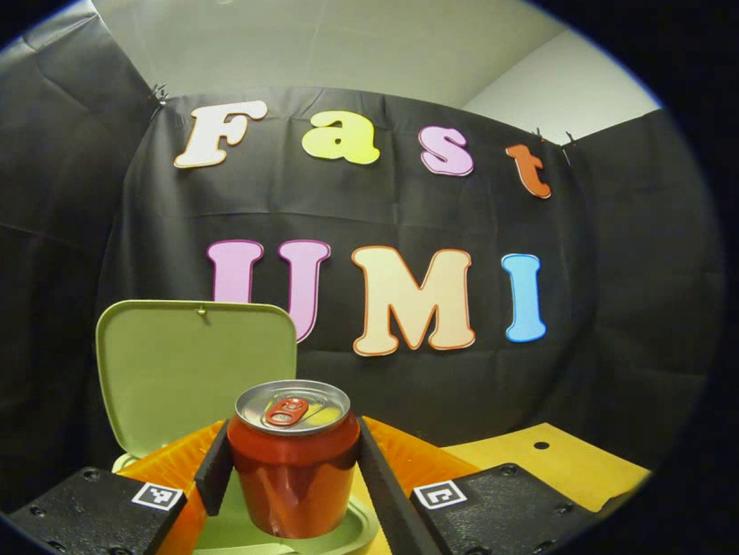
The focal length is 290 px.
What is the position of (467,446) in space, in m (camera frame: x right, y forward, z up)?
(0.324, 0.656, -0.534)

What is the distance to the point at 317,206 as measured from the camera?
0.667m

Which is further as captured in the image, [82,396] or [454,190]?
[454,190]

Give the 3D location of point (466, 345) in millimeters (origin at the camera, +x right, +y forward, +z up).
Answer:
(265, 704, -194)

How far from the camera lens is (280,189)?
2.142 feet

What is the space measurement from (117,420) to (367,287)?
574 millimetres

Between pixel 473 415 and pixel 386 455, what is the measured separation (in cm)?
74.5

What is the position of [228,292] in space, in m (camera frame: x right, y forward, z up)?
(-0.321, 0.591, -0.037)

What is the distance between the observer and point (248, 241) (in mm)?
615

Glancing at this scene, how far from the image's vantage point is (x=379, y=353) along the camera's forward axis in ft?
2.134

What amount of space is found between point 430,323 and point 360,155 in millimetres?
540

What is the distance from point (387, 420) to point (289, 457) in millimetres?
648

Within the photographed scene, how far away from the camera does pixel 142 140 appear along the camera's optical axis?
0.576m

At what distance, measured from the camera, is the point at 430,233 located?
2.421 feet

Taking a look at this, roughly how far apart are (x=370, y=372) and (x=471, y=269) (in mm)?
399

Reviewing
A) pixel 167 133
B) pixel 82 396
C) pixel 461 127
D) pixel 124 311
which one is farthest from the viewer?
pixel 461 127

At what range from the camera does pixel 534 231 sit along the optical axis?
80.2cm

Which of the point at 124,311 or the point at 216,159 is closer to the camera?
the point at 124,311

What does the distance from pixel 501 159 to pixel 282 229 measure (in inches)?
30.84

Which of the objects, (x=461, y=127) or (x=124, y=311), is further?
(x=461, y=127)

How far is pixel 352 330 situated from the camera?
2.111ft

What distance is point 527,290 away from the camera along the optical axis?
76.0 cm

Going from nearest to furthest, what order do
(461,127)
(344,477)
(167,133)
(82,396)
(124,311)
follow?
(344,477) < (124,311) < (82,396) < (167,133) < (461,127)
